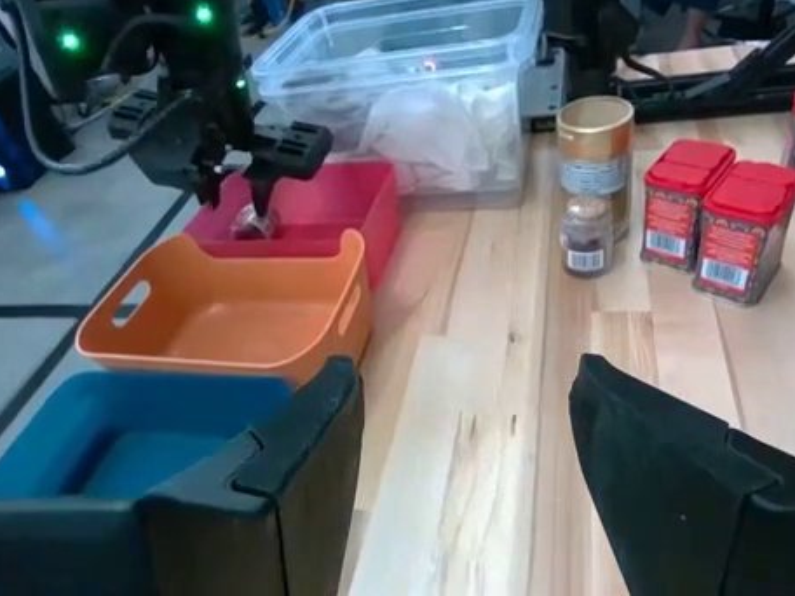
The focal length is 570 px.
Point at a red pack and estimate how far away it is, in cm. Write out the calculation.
Location: (680, 176)
Edges: (654, 261), (698, 142)
Apparent span = √((698 - 654)² + (261 - 142)²) = 127 px
Real span ≈ 9.8 cm
Depth = focal length × real span / apparent span = 570 × 9.8 / 127 = 44.0 cm
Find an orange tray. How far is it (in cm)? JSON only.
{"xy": [236, 316], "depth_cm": 51.8}
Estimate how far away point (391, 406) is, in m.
0.412
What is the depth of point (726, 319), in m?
0.408
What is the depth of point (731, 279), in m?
0.405
